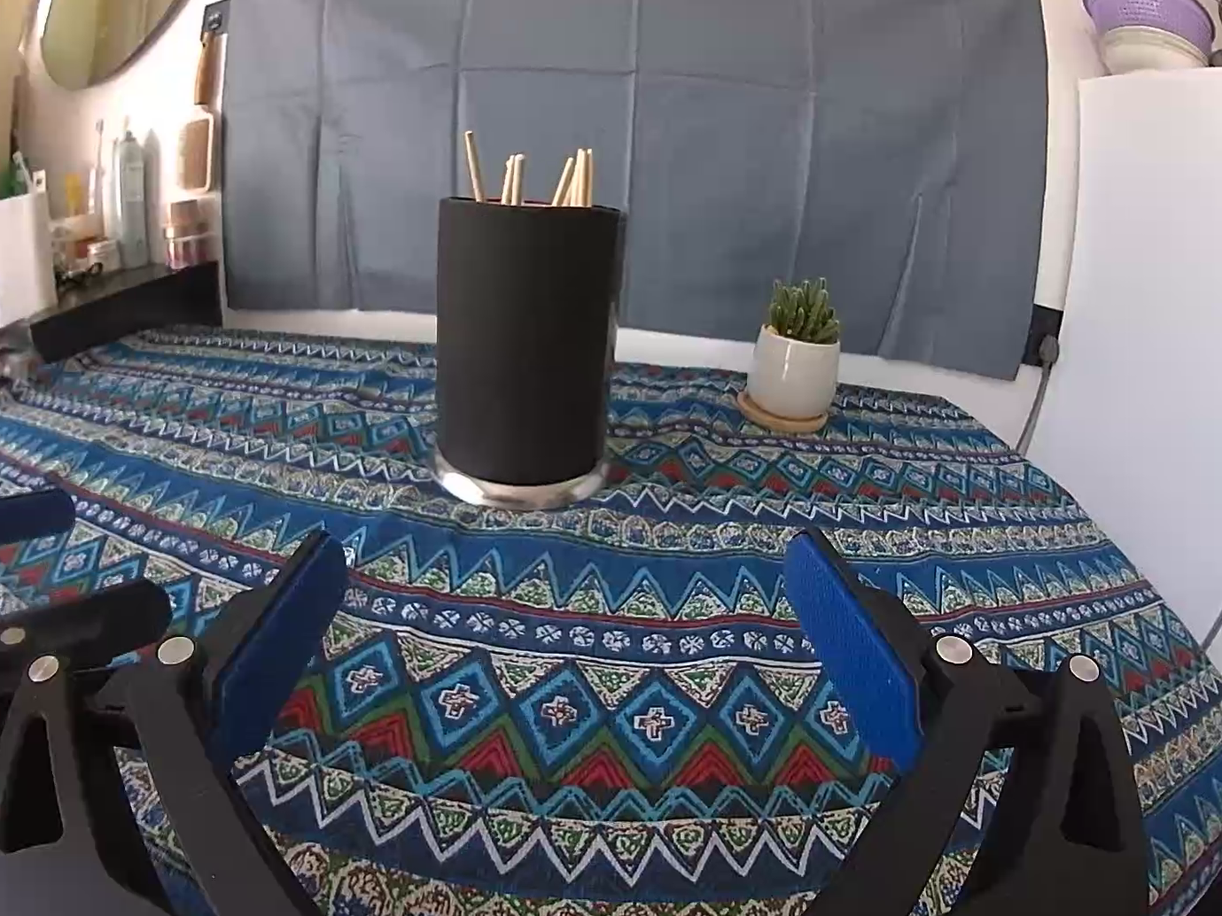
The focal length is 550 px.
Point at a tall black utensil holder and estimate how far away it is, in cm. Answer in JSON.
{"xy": [526, 343], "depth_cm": 27.6}
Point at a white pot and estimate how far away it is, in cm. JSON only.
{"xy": [797, 360], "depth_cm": 40.1}
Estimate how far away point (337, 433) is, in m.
0.364
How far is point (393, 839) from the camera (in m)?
0.115
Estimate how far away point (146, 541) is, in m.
0.222
